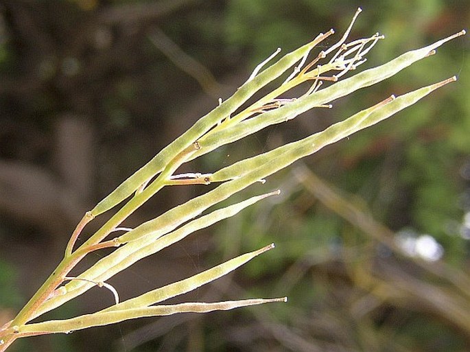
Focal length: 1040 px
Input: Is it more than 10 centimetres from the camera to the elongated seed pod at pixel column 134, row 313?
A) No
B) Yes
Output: B)
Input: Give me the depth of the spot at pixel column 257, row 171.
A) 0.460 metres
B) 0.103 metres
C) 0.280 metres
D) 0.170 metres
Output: D)
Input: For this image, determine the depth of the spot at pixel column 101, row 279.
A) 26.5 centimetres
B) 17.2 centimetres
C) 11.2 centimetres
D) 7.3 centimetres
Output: B)
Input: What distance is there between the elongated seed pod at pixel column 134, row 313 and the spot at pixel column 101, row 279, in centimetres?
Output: 0.8 centimetres
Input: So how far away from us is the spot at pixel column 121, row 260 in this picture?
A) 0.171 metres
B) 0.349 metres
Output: A)
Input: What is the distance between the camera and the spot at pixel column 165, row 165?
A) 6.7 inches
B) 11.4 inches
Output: A)
